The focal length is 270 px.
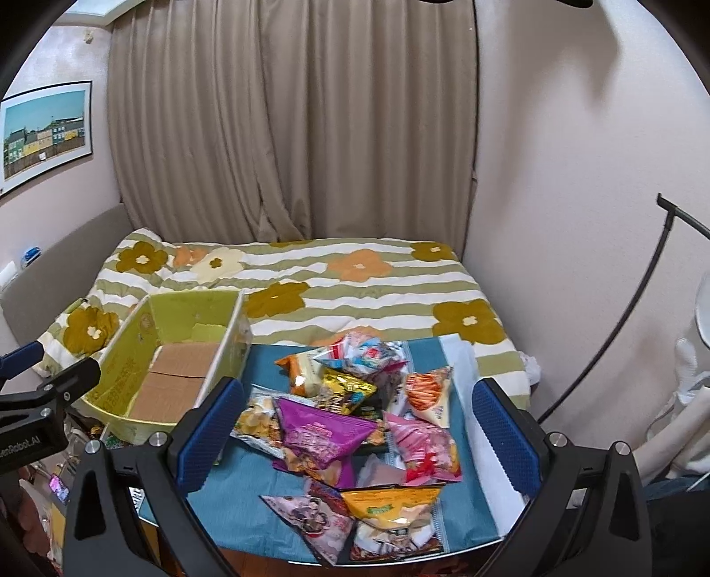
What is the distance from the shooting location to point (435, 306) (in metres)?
0.913

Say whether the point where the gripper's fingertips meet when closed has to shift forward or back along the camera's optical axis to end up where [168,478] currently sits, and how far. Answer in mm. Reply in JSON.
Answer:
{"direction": "back", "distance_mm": 77}

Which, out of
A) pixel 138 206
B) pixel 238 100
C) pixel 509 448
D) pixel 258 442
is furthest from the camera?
pixel 138 206

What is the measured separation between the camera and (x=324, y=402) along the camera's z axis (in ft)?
1.233

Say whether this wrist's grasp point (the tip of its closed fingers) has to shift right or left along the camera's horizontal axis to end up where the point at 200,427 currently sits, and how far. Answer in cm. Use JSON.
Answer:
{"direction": "left", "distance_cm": 5.7}

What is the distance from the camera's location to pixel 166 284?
100.3cm

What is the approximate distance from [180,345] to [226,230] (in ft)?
3.525

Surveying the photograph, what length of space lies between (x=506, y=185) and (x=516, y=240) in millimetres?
252

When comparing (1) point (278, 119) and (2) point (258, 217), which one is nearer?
(1) point (278, 119)

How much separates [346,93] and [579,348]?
55.87 inches

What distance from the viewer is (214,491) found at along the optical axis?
0.304 metres

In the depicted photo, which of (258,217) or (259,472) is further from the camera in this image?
(258,217)

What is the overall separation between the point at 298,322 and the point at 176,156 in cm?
122.8

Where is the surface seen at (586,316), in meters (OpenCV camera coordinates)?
(0.669, 0.040, 0.578)

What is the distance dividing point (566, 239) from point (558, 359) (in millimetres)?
386

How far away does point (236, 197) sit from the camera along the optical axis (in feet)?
4.107

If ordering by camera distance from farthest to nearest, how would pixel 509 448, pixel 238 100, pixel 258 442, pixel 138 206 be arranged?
1. pixel 138 206
2. pixel 238 100
3. pixel 258 442
4. pixel 509 448

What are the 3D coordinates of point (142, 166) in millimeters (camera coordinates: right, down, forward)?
(-1251, -800, 1079)

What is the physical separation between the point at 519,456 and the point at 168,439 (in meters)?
0.123

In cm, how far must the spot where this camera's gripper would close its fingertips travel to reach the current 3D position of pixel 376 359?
25.6

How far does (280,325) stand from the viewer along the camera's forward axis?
0.833 meters

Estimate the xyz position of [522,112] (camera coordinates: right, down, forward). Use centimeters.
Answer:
(63.5, -72.2, 69.8)

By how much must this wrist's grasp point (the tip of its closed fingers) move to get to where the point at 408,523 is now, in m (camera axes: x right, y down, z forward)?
(0.055, 0.194, 0.081)

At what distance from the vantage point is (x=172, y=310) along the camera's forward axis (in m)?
0.506

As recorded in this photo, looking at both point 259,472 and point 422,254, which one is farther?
point 422,254

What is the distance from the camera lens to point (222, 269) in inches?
43.54

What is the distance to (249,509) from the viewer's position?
0.947ft
